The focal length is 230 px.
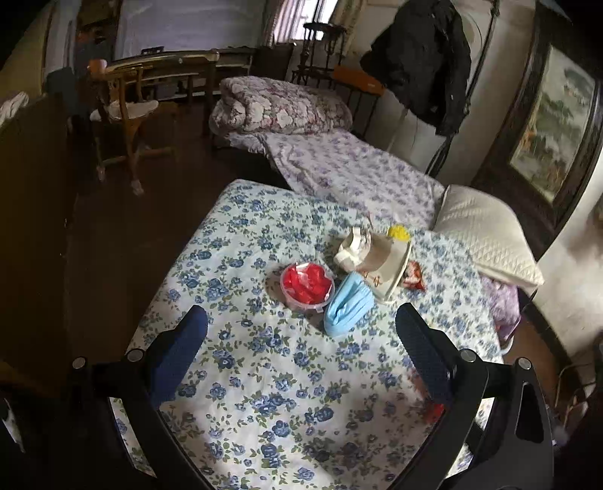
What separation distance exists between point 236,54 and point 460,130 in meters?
2.982

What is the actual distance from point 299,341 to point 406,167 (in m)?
1.187

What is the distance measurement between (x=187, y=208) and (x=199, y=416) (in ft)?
3.604

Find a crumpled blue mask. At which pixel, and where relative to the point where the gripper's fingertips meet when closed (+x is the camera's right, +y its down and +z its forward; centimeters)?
(348, 303), offset (4.6, 2.6, 9.0)

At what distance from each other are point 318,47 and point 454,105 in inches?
58.75

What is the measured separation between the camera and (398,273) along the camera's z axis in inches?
9.70

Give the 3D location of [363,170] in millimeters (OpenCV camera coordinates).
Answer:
(289, -334, 1036)

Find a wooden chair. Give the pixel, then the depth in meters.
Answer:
(124, 109), 0.701 meters

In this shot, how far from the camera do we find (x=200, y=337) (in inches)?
3.72

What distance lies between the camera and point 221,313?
21.8 centimetres

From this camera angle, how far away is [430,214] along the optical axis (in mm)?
878

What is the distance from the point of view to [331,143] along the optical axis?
4.032 feet

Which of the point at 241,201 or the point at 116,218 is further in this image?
the point at 116,218

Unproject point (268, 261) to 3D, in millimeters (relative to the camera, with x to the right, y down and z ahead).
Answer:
(-41, 24, 280)

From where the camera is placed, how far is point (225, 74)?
2.501m

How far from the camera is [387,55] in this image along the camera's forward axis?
0.649 meters

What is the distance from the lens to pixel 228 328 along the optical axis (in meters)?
0.209

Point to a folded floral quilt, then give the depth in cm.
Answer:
[279,105], 104.3 cm

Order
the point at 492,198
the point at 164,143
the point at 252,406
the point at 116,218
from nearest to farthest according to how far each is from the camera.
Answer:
the point at 252,406, the point at 492,198, the point at 116,218, the point at 164,143

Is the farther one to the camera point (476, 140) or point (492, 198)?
point (476, 140)

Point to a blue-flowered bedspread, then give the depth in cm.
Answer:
(241, 241), 29.3 cm

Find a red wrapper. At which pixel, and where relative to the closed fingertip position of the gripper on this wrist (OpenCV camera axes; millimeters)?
(414,277), offset (149, 12, 149)

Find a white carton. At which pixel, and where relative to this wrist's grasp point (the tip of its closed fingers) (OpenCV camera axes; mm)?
(377, 260), offset (92, -12, 145)
